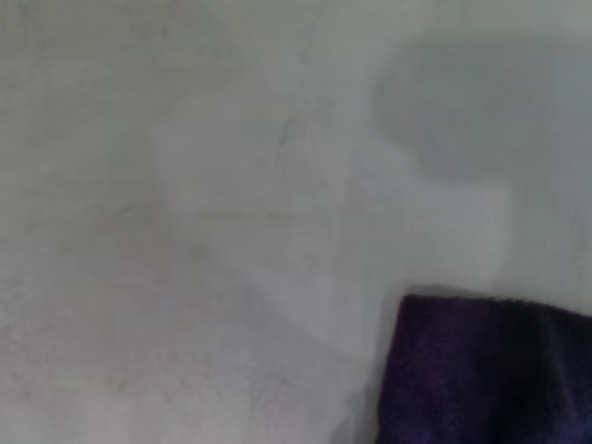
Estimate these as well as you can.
(1) What depth does the camera see the point at (x=128, y=202) at? No need to be exact.
Solution: 23 cm
(2) Distance between the rag at (x=481, y=375) and the point at (x=85, y=166) please
No need to be exact.
Solution: 18 cm
(3) What's the z-distance of the point at (x=282, y=43) from the camera? No need to be exact.
Solution: 23 cm
(4) Along the viewing direction, how far away is the rag at (x=481, y=375)? No need to be exact.
Solution: 22 cm
(5) Find the depth of the point at (x=499, y=353). No need to be exact.
Solution: 23 cm
(6) Looking at this photo, what's the depth of the point at (x=190, y=56)? No need to be exact.
Solution: 23 cm
(7) At what distance from the camera does the point at (x=312, y=258) appear? No need to be exact.
Solution: 22 cm
